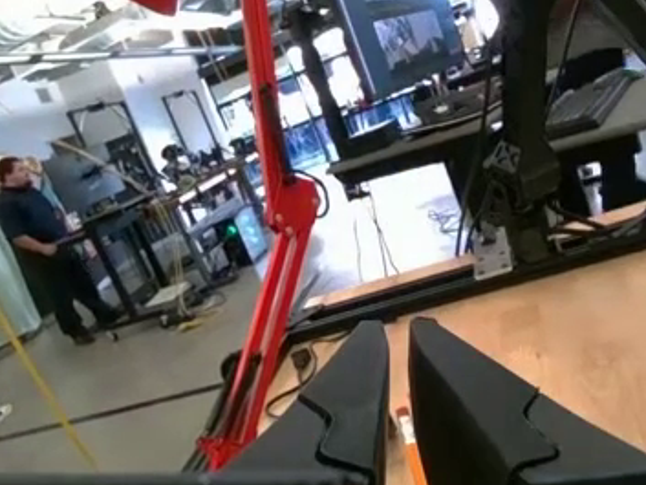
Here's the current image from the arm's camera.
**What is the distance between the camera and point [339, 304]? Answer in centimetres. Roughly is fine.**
It's about 90 centimetres away.

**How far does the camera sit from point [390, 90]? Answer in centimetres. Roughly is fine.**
About 134 centimetres.

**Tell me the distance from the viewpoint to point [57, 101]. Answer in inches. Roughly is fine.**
Somewhere near 208 inches.

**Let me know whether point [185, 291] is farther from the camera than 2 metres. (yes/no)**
yes

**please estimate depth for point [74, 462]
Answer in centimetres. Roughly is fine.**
Estimated at 280 centimetres.

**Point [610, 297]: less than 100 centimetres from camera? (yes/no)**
yes

